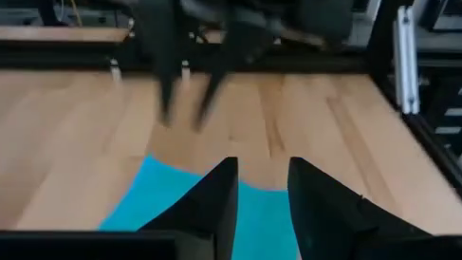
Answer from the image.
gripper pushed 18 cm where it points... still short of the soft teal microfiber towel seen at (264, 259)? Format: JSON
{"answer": false}
